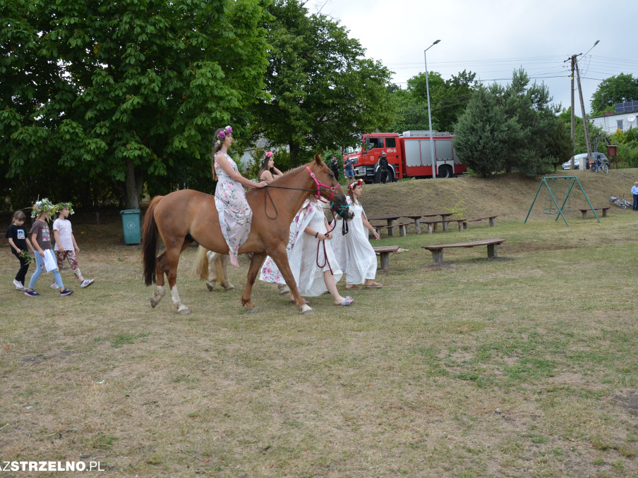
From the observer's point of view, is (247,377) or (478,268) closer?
(247,377)

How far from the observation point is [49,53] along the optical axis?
49.2 ft

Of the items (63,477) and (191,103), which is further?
(191,103)

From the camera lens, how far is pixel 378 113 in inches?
1137

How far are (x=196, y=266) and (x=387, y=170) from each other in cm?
2417

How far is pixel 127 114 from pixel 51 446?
13.0m

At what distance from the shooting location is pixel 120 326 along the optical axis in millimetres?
7025

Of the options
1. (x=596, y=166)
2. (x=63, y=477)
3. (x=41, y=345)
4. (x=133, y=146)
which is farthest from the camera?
(x=596, y=166)

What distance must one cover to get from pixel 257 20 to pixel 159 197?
1207 cm

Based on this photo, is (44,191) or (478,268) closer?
(478,268)

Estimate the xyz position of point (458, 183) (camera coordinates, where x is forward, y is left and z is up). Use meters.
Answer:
(29.52, -7.53, 2.99)

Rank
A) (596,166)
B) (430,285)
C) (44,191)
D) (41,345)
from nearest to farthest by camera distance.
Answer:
1. (41,345)
2. (430,285)
3. (44,191)
4. (596,166)

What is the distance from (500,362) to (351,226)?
4.85 metres

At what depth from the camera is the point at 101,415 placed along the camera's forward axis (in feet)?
13.9

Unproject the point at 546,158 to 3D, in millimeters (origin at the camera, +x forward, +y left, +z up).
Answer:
(31456, -13092, 4648)

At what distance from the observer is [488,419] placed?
403 cm

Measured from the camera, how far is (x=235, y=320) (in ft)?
24.0

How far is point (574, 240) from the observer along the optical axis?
1571 centimetres

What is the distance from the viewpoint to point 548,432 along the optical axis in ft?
12.4

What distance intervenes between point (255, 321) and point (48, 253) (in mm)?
4824

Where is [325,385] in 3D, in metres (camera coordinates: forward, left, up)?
(4.77, -0.06, -1.28)

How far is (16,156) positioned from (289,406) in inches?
553

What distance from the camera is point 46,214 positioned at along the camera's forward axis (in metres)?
10.1
